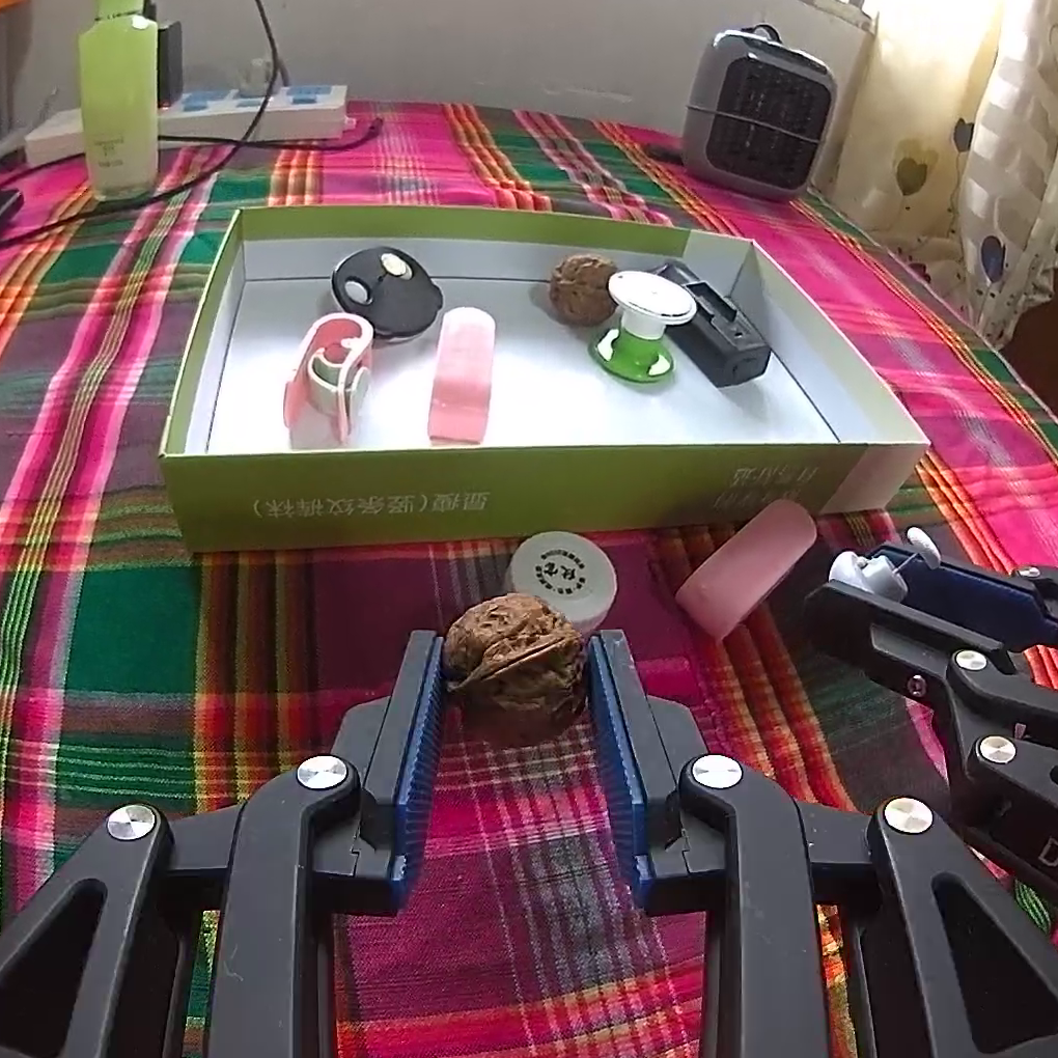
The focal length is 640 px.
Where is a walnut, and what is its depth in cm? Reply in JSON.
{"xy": [512, 655], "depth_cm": 10.5}
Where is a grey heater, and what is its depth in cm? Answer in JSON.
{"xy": [760, 103], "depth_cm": 40.1}
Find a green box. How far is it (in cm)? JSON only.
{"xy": [581, 449], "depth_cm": 15.6}
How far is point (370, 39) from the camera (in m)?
0.50
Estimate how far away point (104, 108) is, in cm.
25.5
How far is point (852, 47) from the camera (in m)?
0.57
